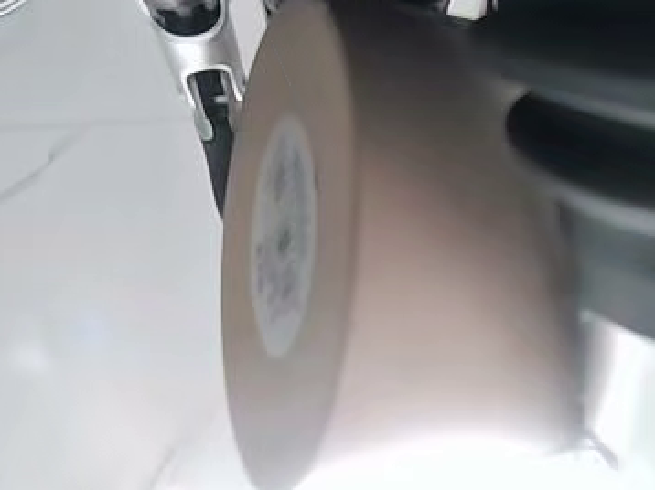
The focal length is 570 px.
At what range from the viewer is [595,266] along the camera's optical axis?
66mm

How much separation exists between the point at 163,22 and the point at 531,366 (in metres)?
0.105

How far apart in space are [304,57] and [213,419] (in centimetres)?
93.4

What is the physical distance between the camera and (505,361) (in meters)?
0.075

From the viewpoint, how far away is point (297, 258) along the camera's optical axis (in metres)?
0.089

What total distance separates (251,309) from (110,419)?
2.844 ft

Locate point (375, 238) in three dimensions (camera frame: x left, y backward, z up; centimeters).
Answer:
(-0.6, -7.3, 0.1)

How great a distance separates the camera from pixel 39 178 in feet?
2.863

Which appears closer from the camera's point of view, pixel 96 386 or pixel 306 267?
pixel 306 267

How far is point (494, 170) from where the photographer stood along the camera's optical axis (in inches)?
2.94

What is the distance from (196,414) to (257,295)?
89.8cm

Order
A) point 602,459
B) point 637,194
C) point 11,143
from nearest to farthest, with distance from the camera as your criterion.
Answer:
point 637,194, point 602,459, point 11,143

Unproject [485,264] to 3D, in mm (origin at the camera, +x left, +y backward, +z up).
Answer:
(-21, -74, -3)

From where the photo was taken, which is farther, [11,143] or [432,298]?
[11,143]

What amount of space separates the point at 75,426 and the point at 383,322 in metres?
0.901

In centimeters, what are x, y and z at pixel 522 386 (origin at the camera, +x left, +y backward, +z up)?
(-2.7, -7.6, -2.0)

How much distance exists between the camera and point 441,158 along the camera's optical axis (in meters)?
0.075

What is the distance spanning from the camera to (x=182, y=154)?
97.2cm

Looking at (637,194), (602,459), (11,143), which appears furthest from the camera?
(11,143)

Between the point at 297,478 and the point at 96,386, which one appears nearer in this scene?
the point at 297,478

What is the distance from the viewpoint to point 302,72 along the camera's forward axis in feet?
0.295

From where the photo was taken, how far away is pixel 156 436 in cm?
90.8
